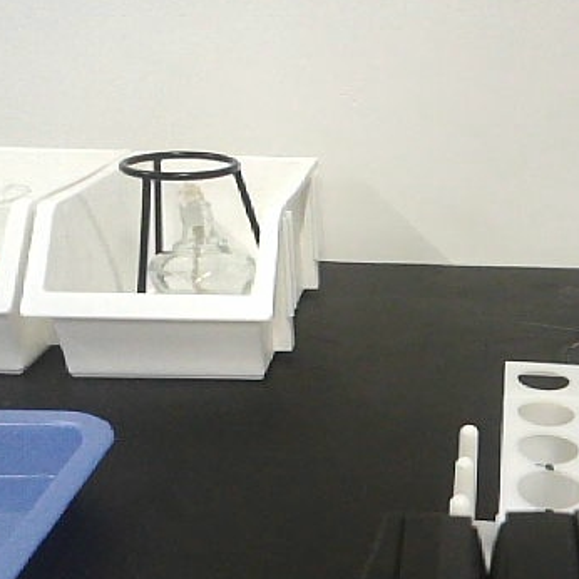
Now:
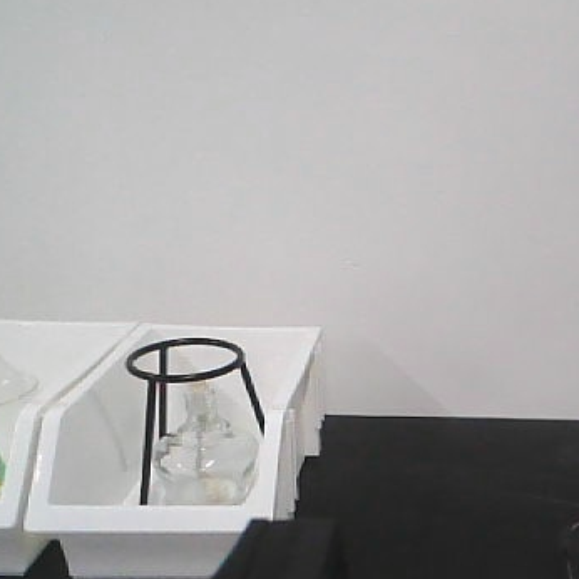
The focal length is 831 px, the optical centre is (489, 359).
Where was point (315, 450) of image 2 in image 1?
[314, 284]
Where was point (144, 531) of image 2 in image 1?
[142, 317]
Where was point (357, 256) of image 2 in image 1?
[354, 91]
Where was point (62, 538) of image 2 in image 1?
[59, 328]
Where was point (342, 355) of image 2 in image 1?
[339, 198]
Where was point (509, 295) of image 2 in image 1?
[510, 134]
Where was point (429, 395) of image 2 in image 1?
[428, 242]
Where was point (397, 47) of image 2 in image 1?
out of view
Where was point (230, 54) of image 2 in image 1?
out of view
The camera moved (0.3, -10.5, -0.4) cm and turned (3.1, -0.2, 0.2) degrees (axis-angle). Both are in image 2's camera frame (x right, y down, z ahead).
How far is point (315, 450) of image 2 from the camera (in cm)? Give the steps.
In image 1: (314, 284)
Lens distortion: small
With the camera's turn undone = (314, 284) rotated by (-3.1, 0.2, -0.2) degrees = (317, 330)
Parallax in y = 330 − 450 = -120 px
Pixels from centre = 330 − 359 = -29 px
Depth = (focal length × move down − pixels from centre × move ahead) ÷ parallax = (831 × (-10.5) − (-29) × (-0.4)) ÷ (-120) = (-8725.5 − 11.6) ÷ (-120) = -8737.1 ÷ (-120) = 72.8 cm
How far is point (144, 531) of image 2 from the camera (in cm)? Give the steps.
In image 1: (142, 317)
Lens distortion: small
With the camera's turn undone = (142, 317) rotated by (-3.1, 0.2, -0.2) degrees = (146, 363)
Parallax in y = 363 − 531 = -168 px
Pixels from centre = 363 − 359 = 4 px
Depth = (focal length × move down − pixels from centre × move ahead) ÷ parallax = (831 × (-10.5) − 4 × (-0.4)) ÷ (-168) = (-8725.5 − (-1.6)) ÷ (-168) = -8723.9 ÷ (-168) = 51.9 cm
